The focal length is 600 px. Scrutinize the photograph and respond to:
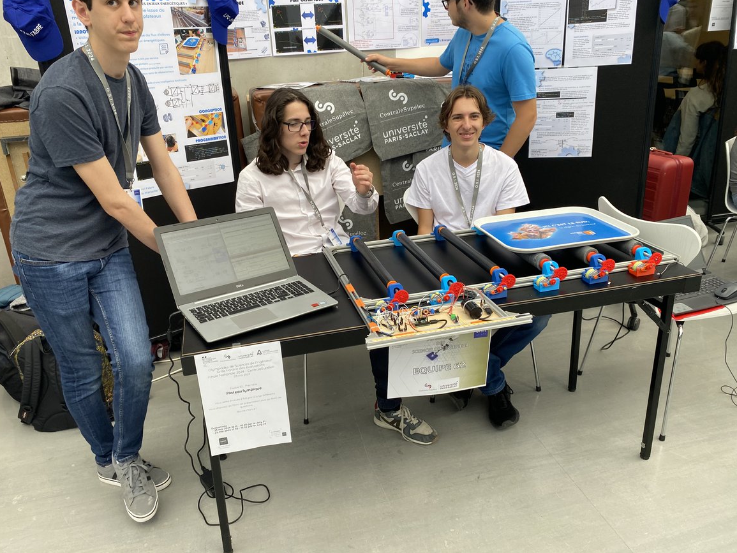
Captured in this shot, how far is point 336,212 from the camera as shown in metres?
2.53

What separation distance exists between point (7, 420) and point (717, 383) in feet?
9.68

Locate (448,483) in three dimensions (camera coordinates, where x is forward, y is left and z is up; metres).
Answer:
(2.01, -0.27, -0.69)

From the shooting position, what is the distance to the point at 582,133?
10.8 feet

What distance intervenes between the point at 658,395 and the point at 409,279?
3.07ft

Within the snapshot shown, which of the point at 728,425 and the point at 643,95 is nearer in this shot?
the point at 728,425

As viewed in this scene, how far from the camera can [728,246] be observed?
11.6ft

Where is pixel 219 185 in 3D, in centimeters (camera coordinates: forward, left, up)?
(286, 71, 43)

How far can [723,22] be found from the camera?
4.00m

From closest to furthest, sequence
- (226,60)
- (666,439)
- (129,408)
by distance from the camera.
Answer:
(129,408), (666,439), (226,60)

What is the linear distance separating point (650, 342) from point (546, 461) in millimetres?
1144

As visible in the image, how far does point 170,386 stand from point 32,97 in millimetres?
1488

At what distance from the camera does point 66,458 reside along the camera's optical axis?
224cm

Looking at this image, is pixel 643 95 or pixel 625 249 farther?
pixel 643 95

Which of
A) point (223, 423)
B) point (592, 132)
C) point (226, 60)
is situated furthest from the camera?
point (592, 132)

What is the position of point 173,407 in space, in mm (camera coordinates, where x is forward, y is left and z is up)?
(2512, 813, -547)

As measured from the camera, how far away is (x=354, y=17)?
354 centimetres

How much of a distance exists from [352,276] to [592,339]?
60.7 inches

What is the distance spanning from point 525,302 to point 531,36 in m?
2.08

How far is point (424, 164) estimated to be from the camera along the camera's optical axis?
2.48 m

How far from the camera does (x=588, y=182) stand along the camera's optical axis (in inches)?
133

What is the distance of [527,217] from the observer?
6.95ft

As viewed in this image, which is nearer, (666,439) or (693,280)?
(693,280)
